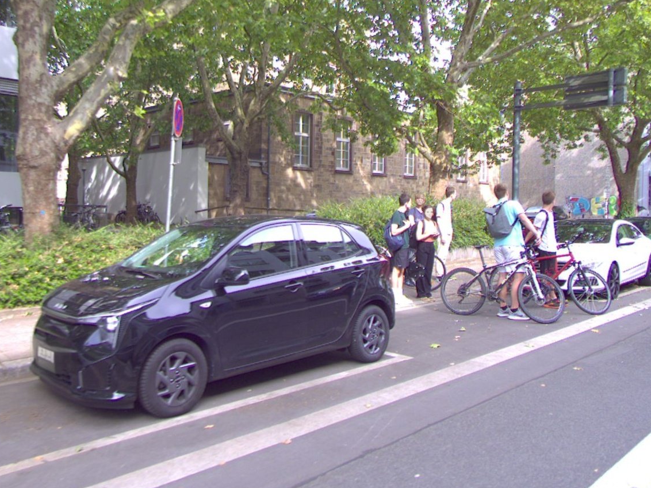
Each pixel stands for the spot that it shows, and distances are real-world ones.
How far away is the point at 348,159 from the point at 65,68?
28.4 meters

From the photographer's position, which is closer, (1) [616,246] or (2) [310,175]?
(1) [616,246]

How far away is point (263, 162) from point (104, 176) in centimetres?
1081

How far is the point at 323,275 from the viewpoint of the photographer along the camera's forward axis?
217 inches

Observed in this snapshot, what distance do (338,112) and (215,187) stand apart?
10242mm

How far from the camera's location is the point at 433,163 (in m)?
16.1

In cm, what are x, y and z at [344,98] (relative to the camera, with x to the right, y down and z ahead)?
(94, -740, 2986)

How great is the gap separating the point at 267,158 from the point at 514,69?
549 inches

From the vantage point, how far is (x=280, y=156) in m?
31.2

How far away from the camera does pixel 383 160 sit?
1523 inches

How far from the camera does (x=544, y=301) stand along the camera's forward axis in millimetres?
8607

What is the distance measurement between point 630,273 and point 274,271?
8362 mm

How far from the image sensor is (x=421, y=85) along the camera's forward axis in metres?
14.9

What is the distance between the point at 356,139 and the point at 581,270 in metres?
24.4

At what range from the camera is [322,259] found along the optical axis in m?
6.29

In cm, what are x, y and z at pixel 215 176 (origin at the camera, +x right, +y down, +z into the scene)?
(-549, -326, 2801)

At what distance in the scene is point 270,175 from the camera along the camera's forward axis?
100.0ft

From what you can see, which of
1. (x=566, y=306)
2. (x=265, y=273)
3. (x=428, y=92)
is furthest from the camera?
(x=428, y=92)

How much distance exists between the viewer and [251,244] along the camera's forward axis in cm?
592

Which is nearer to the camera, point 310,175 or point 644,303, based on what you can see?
point 644,303

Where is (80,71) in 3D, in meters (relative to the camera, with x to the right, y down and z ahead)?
(-3.78, -2.57, 8.35)

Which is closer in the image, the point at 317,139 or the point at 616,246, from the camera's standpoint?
the point at 616,246

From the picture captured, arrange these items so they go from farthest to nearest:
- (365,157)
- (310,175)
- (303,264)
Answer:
1. (365,157)
2. (310,175)
3. (303,264)
